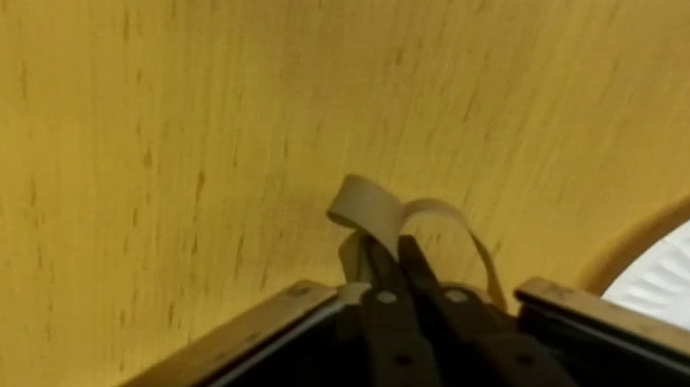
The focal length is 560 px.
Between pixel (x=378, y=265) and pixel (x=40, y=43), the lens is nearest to pixel (x=378, y=265).
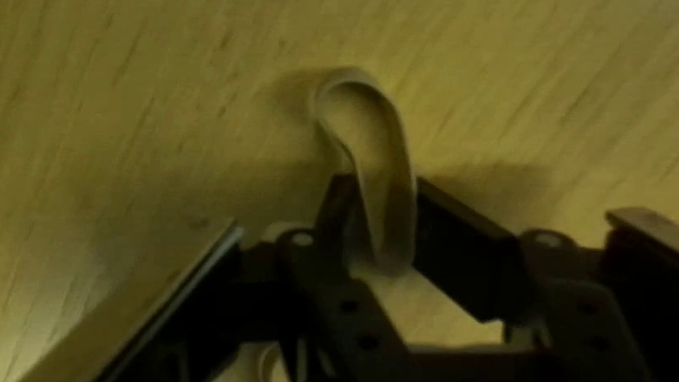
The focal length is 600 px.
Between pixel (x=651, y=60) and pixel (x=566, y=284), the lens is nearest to pixel (x=566, y=284).
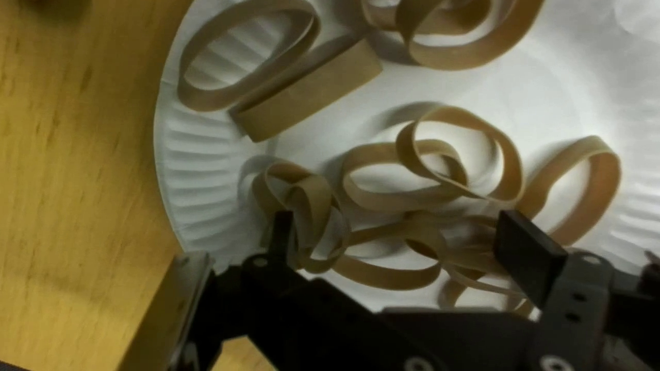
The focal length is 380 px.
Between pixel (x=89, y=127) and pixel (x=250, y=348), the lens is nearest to pixel (x=89, y=127).
